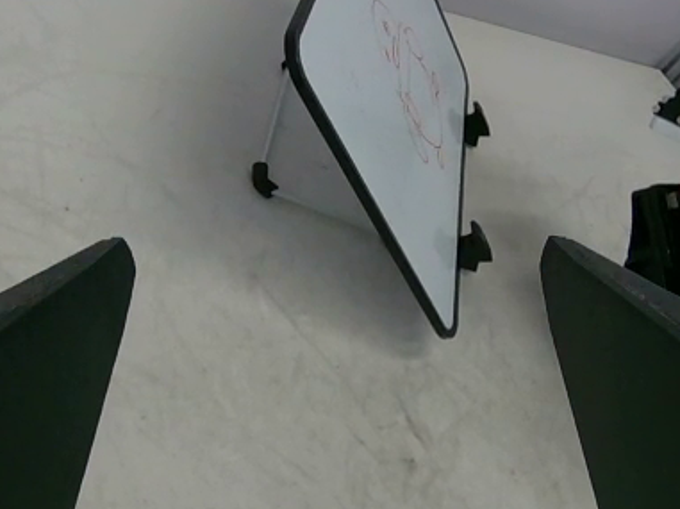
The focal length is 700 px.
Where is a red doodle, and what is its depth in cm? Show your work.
Pixel: (416, 83)
Edges: (389, 9), (443, 162)
Size in pixels = sqrt((443 - 389)^2 + (162 - 9)^2) = 162 px
Actual size: about 10.9 cm
Depth = focal length * actual size / size in pixels = 700 * 10.9 / 162 = 47.1 cm
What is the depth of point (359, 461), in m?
0.352
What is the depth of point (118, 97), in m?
0.450
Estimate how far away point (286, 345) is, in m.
0.379
